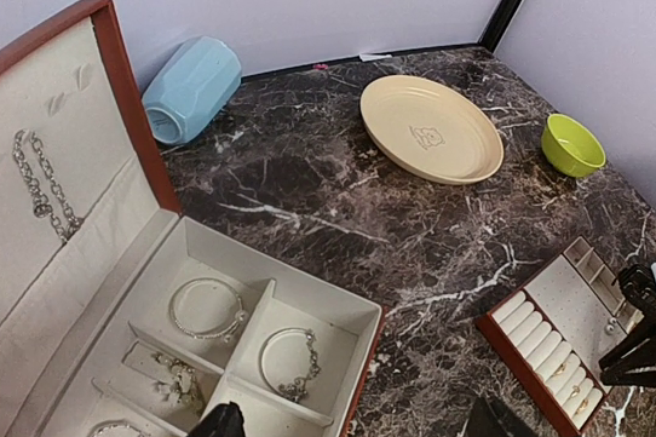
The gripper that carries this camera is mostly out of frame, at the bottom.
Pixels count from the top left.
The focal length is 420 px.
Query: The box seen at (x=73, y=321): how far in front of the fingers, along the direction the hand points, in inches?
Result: ~4.2 in
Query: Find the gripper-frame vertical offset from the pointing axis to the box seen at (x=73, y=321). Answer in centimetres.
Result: down: 7.2 cm
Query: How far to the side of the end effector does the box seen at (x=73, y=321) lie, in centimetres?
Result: left: 18.1 cm
